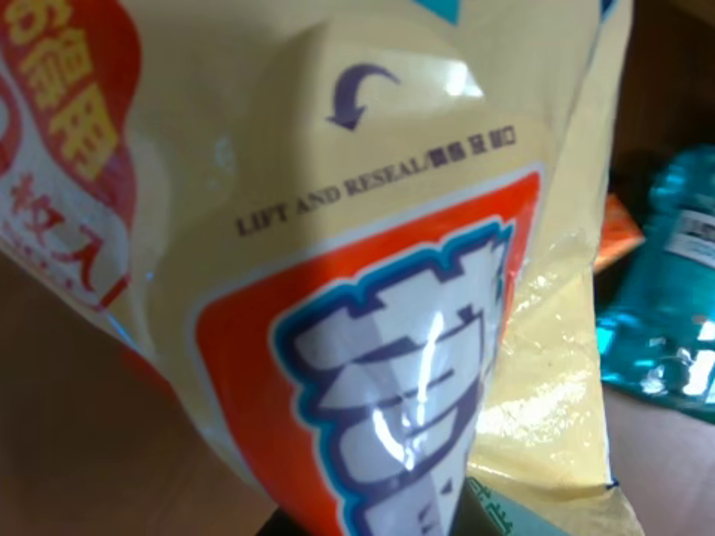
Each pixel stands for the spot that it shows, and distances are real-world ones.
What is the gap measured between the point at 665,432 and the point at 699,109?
0.629 ft

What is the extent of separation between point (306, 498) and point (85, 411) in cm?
26.4

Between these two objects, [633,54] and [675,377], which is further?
[633,54]

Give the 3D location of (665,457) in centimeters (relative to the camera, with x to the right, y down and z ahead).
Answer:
(17.2, 10.6, 26.1)

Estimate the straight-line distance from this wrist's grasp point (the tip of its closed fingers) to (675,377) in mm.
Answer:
206

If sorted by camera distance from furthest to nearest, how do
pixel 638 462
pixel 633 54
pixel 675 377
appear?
pixel 633 54
pixel 638 462
pixel 675 377

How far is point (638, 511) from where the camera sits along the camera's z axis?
0.844 ft

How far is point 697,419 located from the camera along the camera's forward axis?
23.6 centimetres

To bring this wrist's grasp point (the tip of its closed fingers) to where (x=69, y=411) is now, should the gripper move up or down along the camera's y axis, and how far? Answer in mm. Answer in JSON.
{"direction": "down", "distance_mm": 46}

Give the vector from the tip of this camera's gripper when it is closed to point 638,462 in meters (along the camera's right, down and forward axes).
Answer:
(0.152, 0.074, 0.166)

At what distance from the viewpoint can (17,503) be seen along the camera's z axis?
27.2 cm

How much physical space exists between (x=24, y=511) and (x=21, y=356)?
0.08 m

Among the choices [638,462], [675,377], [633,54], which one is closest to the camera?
[675,377]

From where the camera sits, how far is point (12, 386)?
0.28 m

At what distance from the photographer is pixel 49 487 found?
27.2 cm

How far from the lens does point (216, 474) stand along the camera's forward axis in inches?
10.57

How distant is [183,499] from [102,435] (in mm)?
58

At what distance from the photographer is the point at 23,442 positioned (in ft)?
0.91

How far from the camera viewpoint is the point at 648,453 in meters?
0.26

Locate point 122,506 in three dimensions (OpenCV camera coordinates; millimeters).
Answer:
(-128, 131, 269)

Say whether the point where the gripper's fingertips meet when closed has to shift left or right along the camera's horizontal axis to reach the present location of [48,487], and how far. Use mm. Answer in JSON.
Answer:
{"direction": "left", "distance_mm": 174}

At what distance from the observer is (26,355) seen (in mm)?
281

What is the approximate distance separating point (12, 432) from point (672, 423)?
37.0 centimetres

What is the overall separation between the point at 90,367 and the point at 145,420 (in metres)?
0.04

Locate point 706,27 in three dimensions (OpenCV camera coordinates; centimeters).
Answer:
(21.5, -14.8, 28.5)
